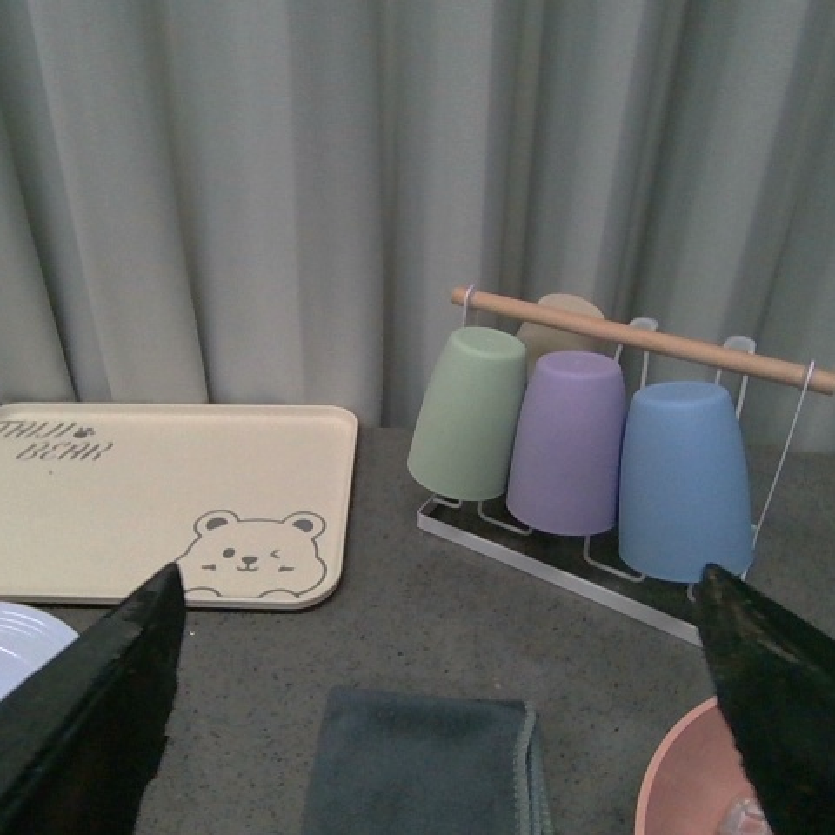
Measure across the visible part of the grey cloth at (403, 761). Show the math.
Real size ≈ 12.0 cm
Opposite edges: (313, 761), (541, 761)
Size in pixels = 541 − 313 = 228 px
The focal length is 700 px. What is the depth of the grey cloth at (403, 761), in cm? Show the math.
Distance from the camera = focal length × real size / size in pixels = 700 × 12.0 / 228 = 36.8 cm
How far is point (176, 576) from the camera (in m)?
0.098
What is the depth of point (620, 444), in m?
0.430
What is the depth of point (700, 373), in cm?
45.3
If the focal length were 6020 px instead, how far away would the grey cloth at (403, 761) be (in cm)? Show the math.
Distance from the camera = focal length × real size / size in pixels = 6020 × 12.0 / 228 = 316.8 cm
